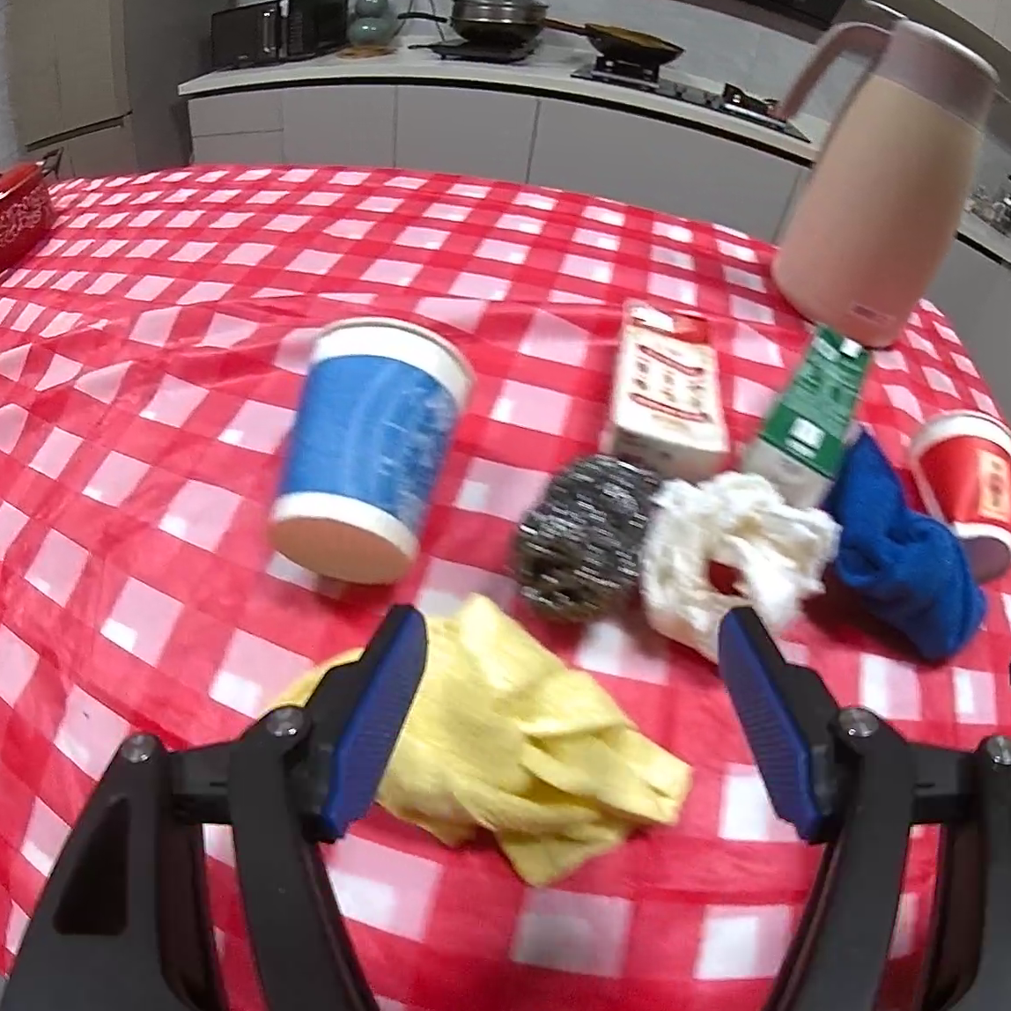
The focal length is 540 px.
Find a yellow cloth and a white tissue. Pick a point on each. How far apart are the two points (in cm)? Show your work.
Yellow cloth: pixel (512, 744), depth: about 13.5 cm
White tissue: pixel (732, 521), depth: about 18.6 cm
Difference across the image: about 9.4 cm
Depth difference = 18.6 - 13.5 = 5.1 cm
Straight-line distance = sqrt(difference across the image^2 + depth difference^2) = sqrt(9.4^2 + 5.1^2) = 10.7 cm
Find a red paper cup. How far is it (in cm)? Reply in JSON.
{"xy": [962, 458], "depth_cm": 23.0}
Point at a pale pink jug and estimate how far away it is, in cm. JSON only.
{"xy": [864, 243], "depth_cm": 31.9}
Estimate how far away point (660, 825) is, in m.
0.156
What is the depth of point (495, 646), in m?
0.148
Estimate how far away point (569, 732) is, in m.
0.145
